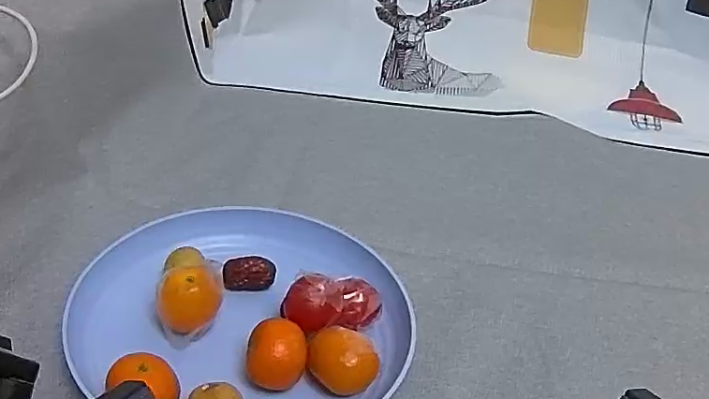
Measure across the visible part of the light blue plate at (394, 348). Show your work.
Physical size ~ 19.4 cm
Edge pixels: (60, 336), (415, 336)
Size in the image = 415 - 60 = 355 px
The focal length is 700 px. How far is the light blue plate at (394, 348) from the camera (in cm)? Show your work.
Depth = focal length * physical size / size in the image = 700 * 19.4 / 355 = 38.3 cm
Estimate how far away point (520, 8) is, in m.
0.71
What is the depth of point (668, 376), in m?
0.40
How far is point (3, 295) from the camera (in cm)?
36.7
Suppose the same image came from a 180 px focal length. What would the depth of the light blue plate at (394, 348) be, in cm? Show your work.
Depth = focal length * physical size / size in the image = 180 * 19.4 / 355 = 9.8 cm
